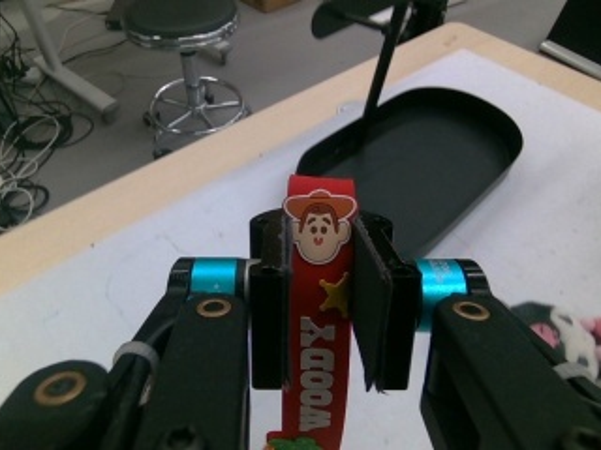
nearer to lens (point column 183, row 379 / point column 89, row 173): Point column 183, row 379.
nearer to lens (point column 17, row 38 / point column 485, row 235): Point column 485, row 235.
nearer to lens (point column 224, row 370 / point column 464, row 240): Point column 224, row 370.
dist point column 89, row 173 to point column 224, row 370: 56.7 in.
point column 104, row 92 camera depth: 58.0 in.
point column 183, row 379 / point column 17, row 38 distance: 86.3 in.
